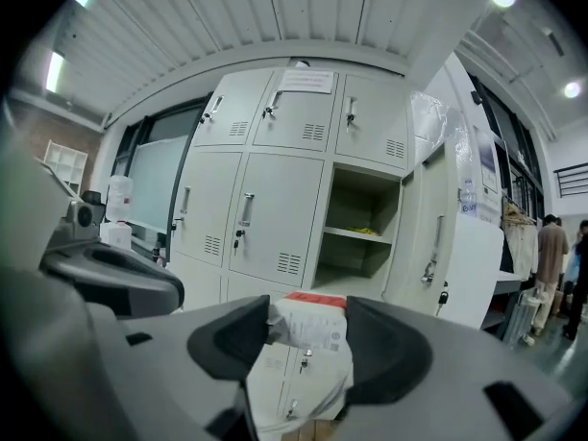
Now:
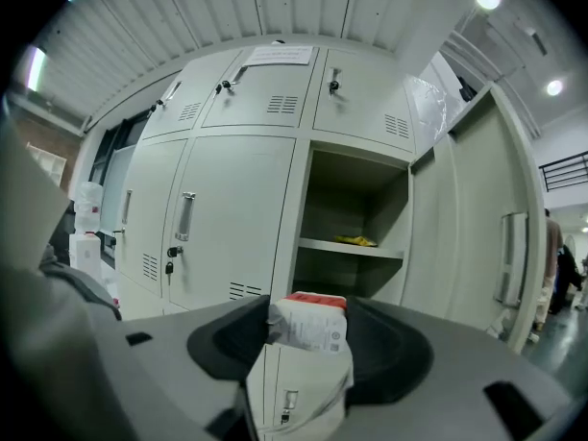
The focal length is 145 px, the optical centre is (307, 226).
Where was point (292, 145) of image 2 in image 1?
[321, 165]
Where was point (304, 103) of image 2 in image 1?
[328, 131]
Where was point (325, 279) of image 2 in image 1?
[337, 261]
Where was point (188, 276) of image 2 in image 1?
[248, 250]
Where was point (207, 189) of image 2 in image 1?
[262, 192]
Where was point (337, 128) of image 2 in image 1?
[352, 152]
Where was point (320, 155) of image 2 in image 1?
[339, 170]
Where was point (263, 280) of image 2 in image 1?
[302, 252]
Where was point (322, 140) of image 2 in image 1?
[341, 162]
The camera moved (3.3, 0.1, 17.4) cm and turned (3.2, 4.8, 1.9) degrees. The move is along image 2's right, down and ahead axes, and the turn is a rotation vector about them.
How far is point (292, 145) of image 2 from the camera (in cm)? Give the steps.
In image 1: (321, 165)
Lens distortion: too large to triangulate
Depth by eye ~ 28.4 cm
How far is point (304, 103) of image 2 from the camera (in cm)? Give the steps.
In image 1: (328, 131)
Lens distortion: too large to triangulate
Depth by eye ~ 29.4 cm
